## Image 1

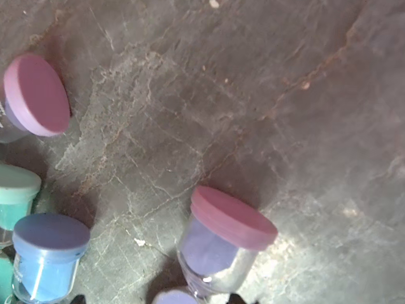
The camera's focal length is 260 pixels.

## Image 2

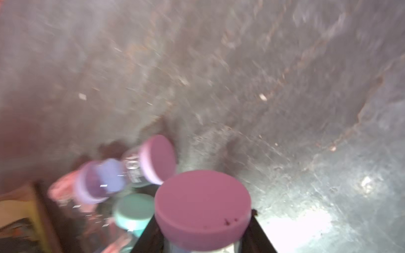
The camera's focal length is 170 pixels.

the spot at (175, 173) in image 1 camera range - 160 mm
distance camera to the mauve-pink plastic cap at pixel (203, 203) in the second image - 70 mm
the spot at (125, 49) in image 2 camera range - 201 mm
